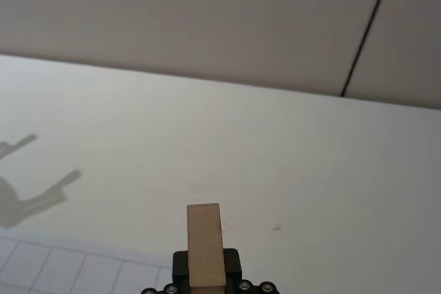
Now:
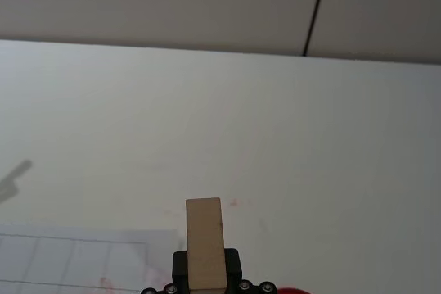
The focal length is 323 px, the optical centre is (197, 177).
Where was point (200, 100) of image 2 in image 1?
[243, 128]
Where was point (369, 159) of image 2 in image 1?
[409, 195]
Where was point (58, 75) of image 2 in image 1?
[109, 96]
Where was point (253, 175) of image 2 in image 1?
[295, 202]
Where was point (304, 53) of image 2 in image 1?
[343, 94]
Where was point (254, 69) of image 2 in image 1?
[294, 104]
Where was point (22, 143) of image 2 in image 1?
[72, 154]
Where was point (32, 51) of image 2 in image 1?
[86, 72]
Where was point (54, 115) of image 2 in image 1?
[104, 130]
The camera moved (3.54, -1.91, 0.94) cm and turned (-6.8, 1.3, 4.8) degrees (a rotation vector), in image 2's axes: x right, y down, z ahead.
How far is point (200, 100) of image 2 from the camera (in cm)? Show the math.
In image 1: (243, 128)
Lens distortion: small
With the camera's turn undone = (243, 128) rotated by (6.8, -1.3, -4.8) degrees = (231, 85)
Parallax in x = 231 - 200 = 31 px
Pixels from centre = 231 - 197 = 34 px
Depth = (focal length * move right - pixels from centre * move ahead) / parallax = (323 * 3.54 - 34 * 0.94) / 31 = (1143.42 - 31.96) / 31 = 1111.46 / 31 = 35.9 cm
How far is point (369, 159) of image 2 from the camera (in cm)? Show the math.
In image 1: (409, 195)
Lens distortion: small
With the camera's turn undone = (409, 195) rotated by (6.8, -1.3, -4.8) degrees = (399, 139)
Parallax in x = 399 - 369 = 30 px
Pixels from centre = 399 - 197 = 202 px
Depth = (focal length * move right - pixels from centre * move ahead) / parallax = (323 * 3.54 - 202 * 0.94) / 30 = (1143.42 - 189.88) / 30 = 953.54 / 30 = 31.8 cm
